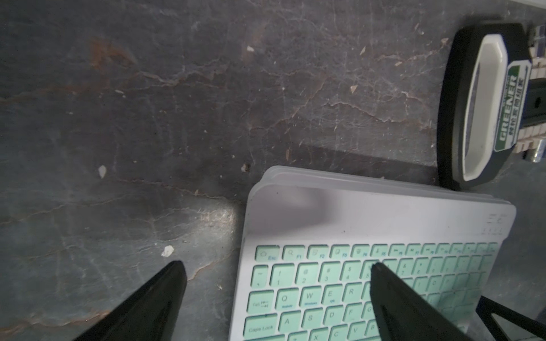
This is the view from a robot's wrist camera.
For the next grasp on the keypad at (310, 300), shift left or shift right? -> Right
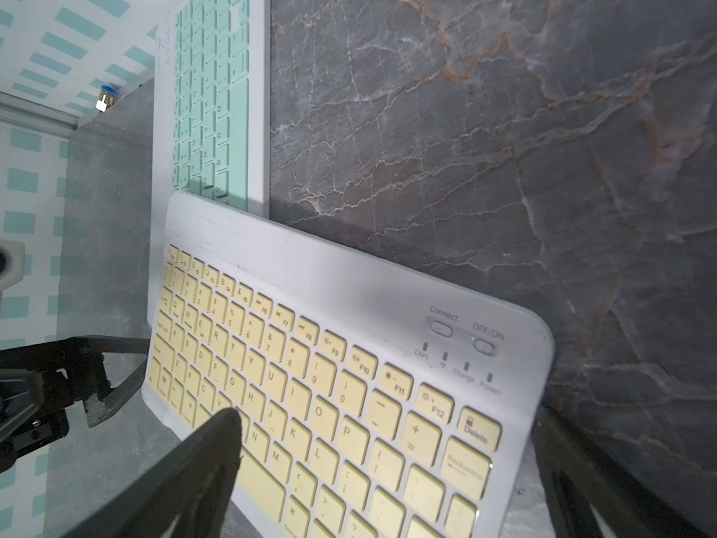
For the next grasp on the yellow keypad at (347, 460), shift left or shift right? -> Left
